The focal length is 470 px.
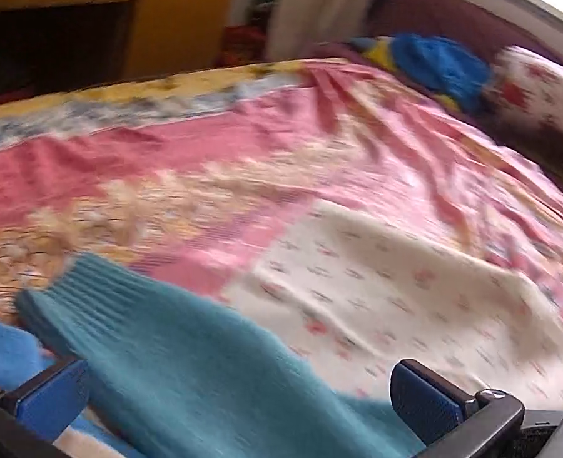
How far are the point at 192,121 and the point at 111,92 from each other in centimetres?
12.8

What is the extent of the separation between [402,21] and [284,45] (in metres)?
0.525

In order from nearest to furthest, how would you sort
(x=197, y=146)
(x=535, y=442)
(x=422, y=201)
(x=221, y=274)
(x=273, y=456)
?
(x=535, y=442), (x=273, y=456), (x=221, y=274), (x=197, y=146), (x=422, y=201)

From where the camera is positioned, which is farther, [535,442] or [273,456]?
[273,456]

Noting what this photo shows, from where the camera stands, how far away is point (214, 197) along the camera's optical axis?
1.324 feet

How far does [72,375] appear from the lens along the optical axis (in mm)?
120

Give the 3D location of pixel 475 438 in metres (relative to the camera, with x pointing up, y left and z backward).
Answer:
(-0.038, -0.037, -0.075)

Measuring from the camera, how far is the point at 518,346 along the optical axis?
14.39 inches

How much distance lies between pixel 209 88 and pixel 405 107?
419mm

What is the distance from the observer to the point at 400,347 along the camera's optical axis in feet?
1.080

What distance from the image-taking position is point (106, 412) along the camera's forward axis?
21.3cm

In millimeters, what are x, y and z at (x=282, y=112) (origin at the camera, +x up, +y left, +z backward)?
(162, -3, -637)

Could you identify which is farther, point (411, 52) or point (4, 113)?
point (411, 52)

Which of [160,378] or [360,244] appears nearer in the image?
[160,378]

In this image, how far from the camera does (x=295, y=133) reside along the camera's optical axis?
0.597 meters

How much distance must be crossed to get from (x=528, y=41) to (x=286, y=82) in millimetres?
1444

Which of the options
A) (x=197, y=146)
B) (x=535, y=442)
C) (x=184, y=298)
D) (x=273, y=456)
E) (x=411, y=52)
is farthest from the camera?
(x=411, y=52)

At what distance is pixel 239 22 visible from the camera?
2035 mm

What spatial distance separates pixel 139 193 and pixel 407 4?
185.3 centimetres

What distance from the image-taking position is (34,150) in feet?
1.204

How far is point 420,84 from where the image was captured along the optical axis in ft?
5.057

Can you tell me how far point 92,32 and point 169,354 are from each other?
930 mm

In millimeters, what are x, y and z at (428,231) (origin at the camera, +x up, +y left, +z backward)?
(-1, -162, -496)
